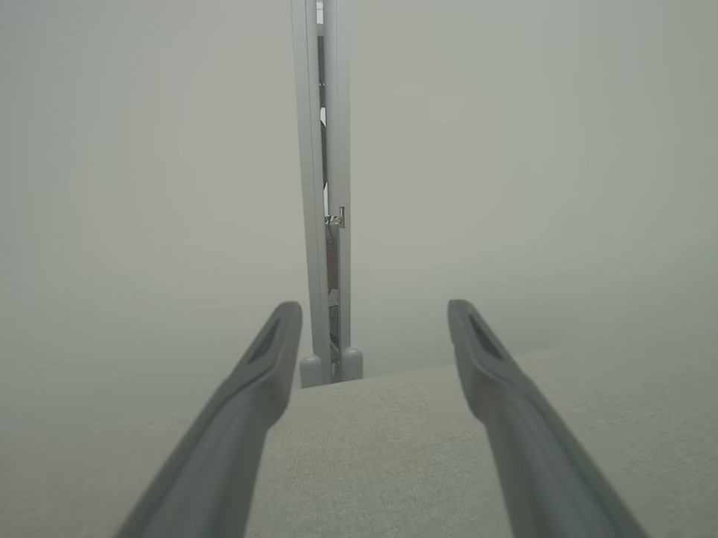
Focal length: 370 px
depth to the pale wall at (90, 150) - 501 mm
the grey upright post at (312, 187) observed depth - 576 mm
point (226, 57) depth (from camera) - 496 mm
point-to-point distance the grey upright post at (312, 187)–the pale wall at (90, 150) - 294 mm
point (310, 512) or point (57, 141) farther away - Point (57, 141)
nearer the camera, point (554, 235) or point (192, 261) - Point (192, 261)
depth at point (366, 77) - 544 mm
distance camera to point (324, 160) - 583 mm
